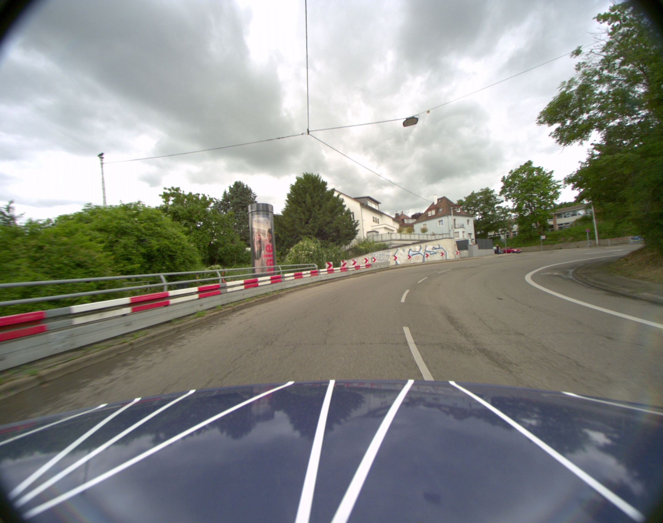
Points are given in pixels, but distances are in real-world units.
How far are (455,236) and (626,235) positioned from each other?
25804 millimetres

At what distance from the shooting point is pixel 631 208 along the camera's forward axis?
10634 mm

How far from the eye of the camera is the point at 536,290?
1069cm

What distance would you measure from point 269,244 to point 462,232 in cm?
4251

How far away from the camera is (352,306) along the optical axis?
28.4ft

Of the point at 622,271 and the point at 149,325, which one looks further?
the point at 622,271

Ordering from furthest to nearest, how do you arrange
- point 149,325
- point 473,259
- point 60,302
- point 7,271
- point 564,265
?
point 473,259
point 564,265
point 60,302
point 7,271
point 149,325

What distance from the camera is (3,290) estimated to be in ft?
19.2

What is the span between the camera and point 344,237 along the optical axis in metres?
26.2

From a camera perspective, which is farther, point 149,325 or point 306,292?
point 306,292

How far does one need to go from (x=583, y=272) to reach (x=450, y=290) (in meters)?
10.4

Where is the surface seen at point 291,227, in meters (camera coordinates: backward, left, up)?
(-27.96, 4.97, 4.39)

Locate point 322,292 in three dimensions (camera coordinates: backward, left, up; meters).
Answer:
(-11.67, 0.49, -1.43)

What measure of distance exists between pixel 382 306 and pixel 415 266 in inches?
771

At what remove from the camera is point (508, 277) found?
15.3 meters

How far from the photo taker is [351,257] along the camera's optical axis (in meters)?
28.2

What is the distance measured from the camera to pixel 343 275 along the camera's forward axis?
701 inches

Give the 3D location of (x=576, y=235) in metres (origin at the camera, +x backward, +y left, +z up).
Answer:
(-42.70, -44.69, 5.28)

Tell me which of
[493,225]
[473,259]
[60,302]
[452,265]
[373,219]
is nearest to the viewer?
[60,302]

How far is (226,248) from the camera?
38.1 metres

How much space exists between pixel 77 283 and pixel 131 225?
5385mm

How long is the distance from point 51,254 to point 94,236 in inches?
171
